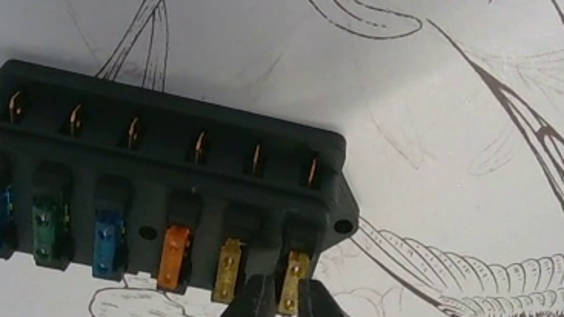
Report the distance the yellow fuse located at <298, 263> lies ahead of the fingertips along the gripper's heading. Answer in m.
0.007 metres or so.

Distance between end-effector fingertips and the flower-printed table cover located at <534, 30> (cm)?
That's about 9.0 centimetres.

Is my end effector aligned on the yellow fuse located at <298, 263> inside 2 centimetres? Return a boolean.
True

